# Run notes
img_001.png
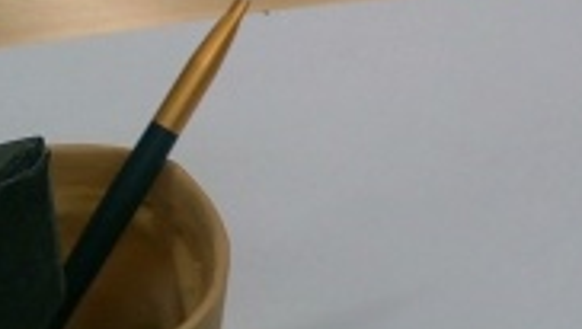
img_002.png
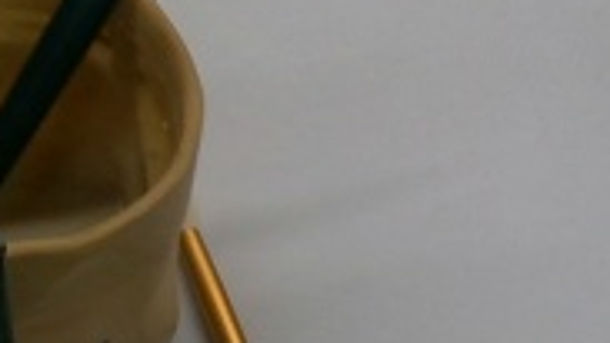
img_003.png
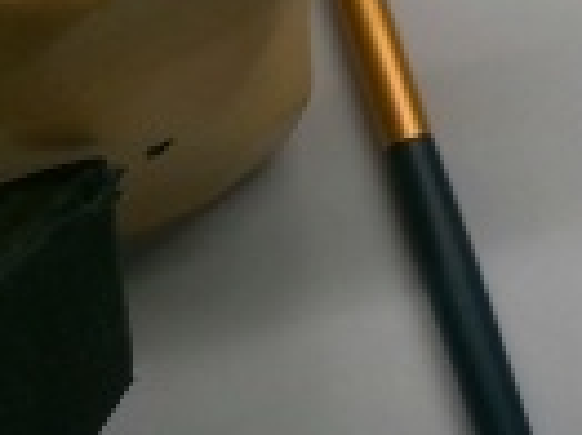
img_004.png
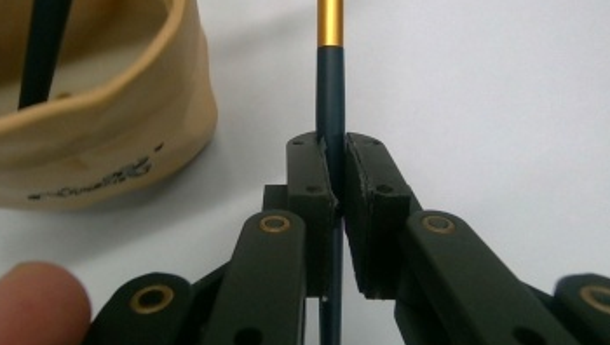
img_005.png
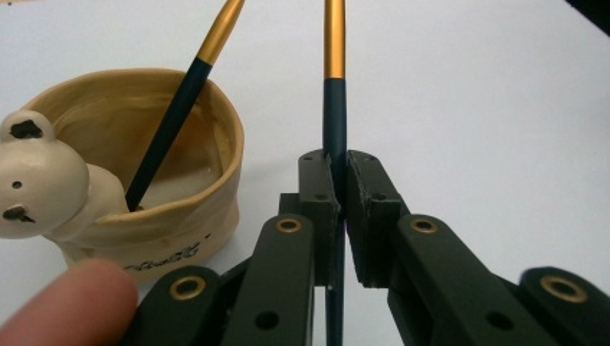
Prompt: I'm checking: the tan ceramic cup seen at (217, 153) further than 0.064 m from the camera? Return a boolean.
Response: True

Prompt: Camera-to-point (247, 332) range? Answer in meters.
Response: 0.047 m

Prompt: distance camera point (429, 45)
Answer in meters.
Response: 0.302 m

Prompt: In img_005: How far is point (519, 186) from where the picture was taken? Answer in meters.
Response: 0.238 m

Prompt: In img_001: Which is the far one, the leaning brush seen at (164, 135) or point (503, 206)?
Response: Point (503, 206)

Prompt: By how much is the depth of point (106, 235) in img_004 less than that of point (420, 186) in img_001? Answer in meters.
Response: 0.153 m

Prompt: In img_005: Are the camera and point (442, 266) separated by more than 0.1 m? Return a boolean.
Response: False

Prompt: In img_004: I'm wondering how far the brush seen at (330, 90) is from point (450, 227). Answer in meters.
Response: 0.046 m

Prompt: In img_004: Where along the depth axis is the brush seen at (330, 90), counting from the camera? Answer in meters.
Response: 0.098 m

